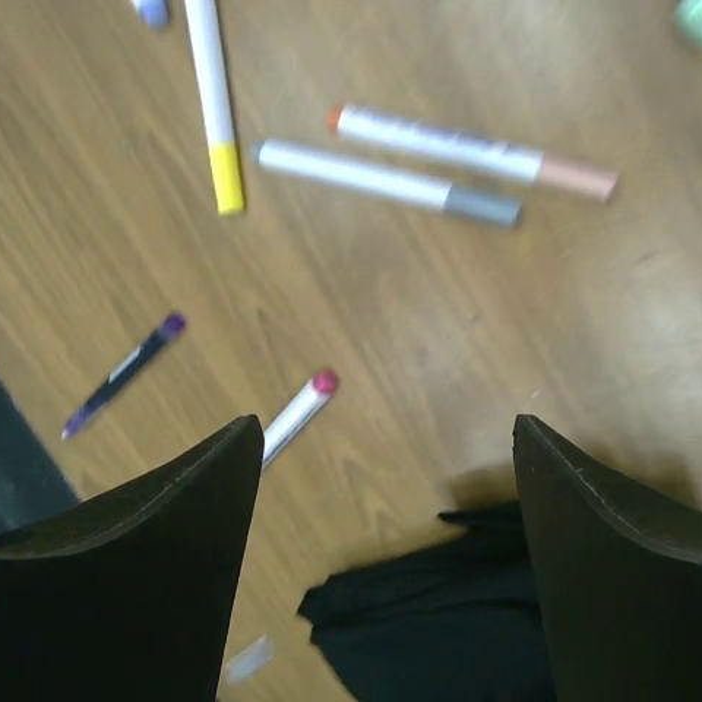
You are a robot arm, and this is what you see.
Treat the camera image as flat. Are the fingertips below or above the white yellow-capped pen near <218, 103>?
below
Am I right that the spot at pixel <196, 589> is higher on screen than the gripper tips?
no
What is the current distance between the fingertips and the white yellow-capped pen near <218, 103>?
188 mm
